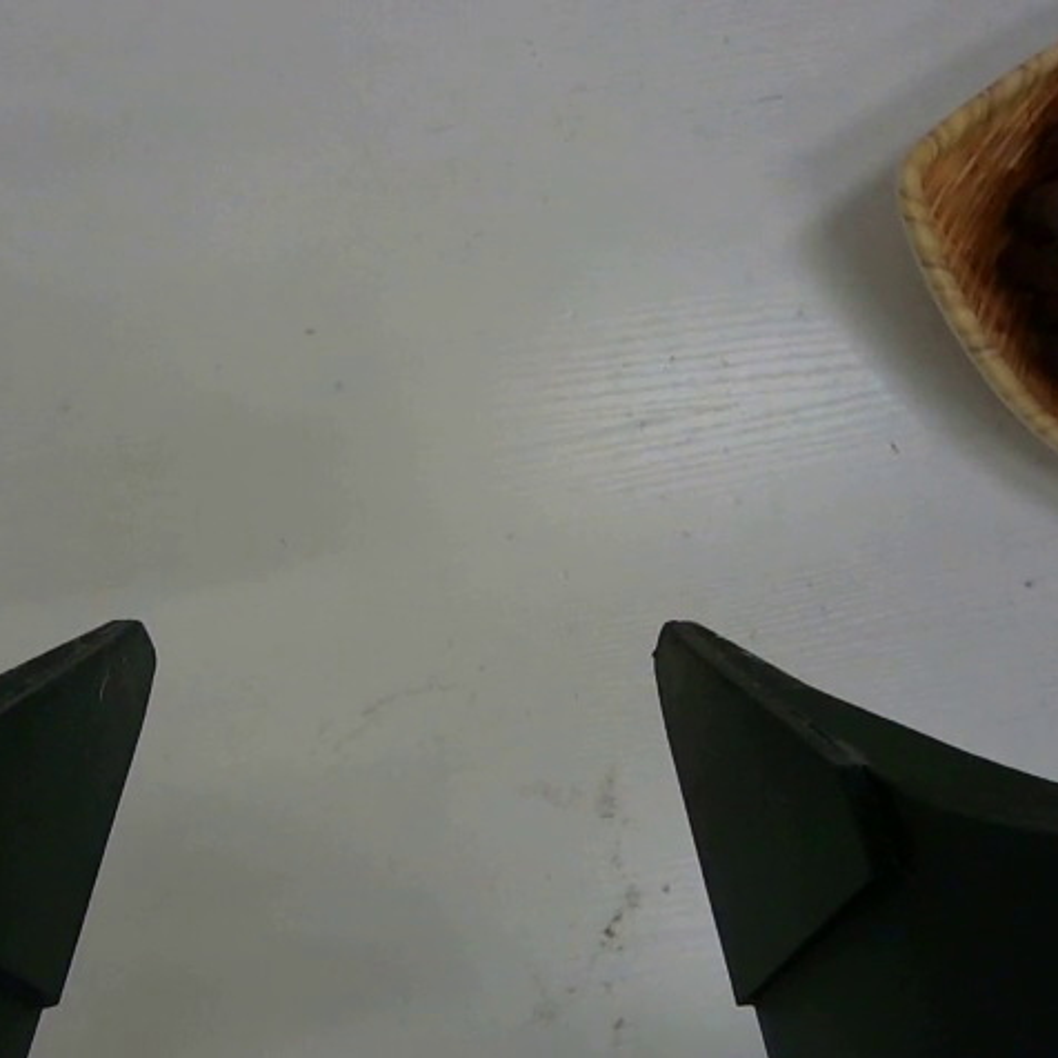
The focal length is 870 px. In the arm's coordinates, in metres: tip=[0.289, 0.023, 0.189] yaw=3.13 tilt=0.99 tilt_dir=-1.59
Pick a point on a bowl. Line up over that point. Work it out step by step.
Bowl: pixel (961, 176)
Spot straight below the gripper: (411, 640)
Offset right in the picture ≈ 0.201 m
Offset up in the picture ≈ 0.168 m
Picture right, in the arm's axes = (cos(yaw), sin(yaw)) = (cos(3.13), sin(3.13)) = (-1.000, 0.012)
Picture up, in the arm's axes = (-sin(yaw), cos(yaw)) = (-0.012, -1.000)
Move = offset right * picture right + offset up * picture up = 0.201 * (-1.000, 0.012) + 0.168 * (-0.012, -1.000) = (-0.203, -0.166) m
Target = tip + move = (0.289, 0.023) + (-0.203, -0.166) = (0.086, -0.143) m
Length of the move = sqrt((-0.203)^2 + (-0.166)^2) = 0.262 m
Lined up before moving (within 0.02 m)? 0.262 >= 0.02, so no
